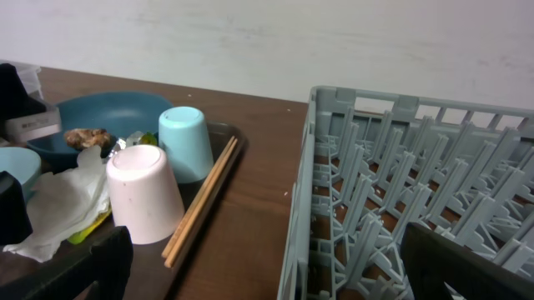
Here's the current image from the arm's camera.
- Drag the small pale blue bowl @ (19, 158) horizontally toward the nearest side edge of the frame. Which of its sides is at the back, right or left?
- Right
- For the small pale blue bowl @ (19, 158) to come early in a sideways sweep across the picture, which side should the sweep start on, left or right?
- Left
